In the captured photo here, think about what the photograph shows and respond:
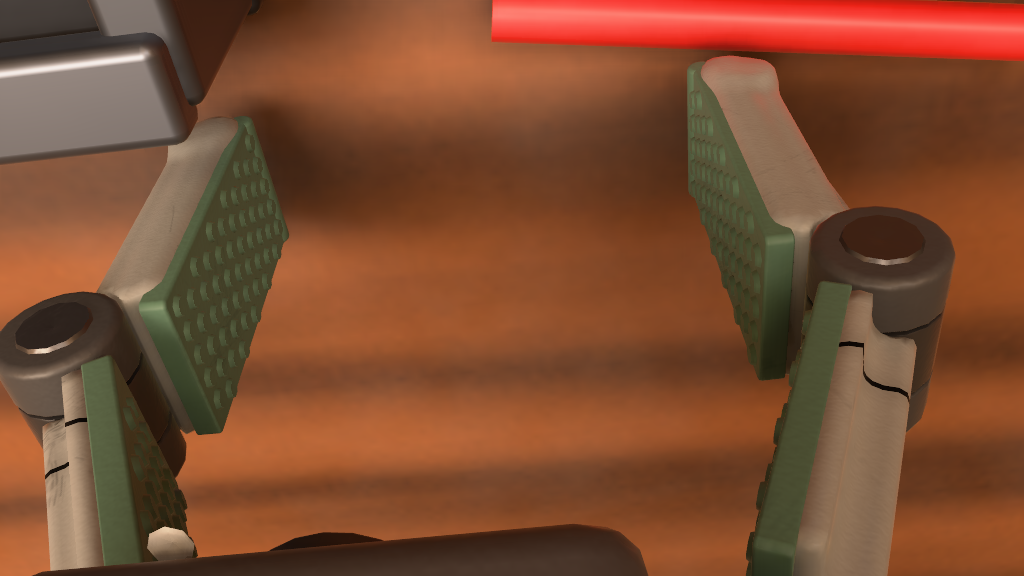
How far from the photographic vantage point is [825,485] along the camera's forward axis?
86 mm

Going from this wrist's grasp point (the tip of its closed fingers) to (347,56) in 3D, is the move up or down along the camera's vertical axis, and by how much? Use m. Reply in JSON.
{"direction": "up", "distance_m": 0.021}

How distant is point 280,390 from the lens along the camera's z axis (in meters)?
0.211

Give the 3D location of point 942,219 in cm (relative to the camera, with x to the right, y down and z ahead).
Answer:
(8.3, -1.3, 18.5)

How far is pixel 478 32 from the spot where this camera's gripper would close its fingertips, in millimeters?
25

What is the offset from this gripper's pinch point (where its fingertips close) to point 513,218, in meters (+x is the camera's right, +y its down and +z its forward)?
(0.006, 0.004, 0.026)

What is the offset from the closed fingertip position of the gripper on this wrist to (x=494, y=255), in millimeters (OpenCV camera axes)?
(2, 11, 32)

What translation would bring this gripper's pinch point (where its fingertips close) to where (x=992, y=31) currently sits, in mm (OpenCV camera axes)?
(82, -23, -5)

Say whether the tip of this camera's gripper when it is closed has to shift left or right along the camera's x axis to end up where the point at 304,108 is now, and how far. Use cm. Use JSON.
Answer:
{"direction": "left", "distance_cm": 3.1}

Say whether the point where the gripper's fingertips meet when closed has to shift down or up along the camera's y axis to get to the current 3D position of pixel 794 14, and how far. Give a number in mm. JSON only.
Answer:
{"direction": "up", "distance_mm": 25}

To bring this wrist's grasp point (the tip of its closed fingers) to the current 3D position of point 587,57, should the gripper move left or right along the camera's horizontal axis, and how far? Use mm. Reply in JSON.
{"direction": "right", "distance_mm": 19}

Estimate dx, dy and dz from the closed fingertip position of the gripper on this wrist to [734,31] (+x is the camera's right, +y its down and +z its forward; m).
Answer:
(0.041, -0.023, -0.006)

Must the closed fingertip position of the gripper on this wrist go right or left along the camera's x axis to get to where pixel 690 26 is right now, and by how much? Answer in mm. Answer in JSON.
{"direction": "right", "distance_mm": 34}

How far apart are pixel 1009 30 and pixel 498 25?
0.265 ft

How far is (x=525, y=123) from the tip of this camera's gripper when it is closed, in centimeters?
2.0

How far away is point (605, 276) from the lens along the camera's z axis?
19.2 cm

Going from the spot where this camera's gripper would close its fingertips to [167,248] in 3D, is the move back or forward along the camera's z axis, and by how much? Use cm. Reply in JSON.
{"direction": "back", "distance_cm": 2.8}

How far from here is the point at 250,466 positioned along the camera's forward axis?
226 mm
